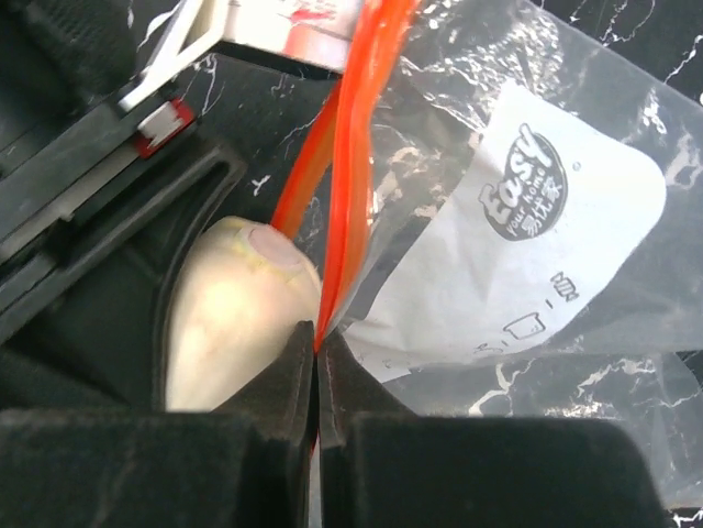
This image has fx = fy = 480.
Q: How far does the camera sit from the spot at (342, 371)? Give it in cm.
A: roughly 10.2 cm
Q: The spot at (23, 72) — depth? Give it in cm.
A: roughly 11.8 cm
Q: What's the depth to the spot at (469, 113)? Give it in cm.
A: roughly 29.4 cm
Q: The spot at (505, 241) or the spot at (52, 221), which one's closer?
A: the spot at (52, 221)
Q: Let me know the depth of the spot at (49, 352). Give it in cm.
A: roughly 12.6 cm
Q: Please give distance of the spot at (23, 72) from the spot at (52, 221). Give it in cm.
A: roughly 4.0 cm
